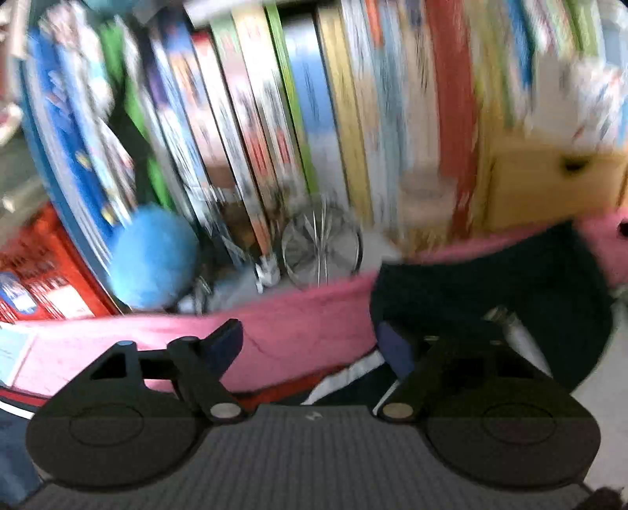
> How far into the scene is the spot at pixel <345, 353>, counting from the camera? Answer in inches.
6.9in.
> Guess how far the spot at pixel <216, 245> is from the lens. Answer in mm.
About 235mm.
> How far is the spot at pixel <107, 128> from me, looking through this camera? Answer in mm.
Its depth is about 158mm.
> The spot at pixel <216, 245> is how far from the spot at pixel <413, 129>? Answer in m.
It comes to 0.186m.
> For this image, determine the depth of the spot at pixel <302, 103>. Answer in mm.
I'd say 197mm.
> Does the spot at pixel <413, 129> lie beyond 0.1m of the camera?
yes
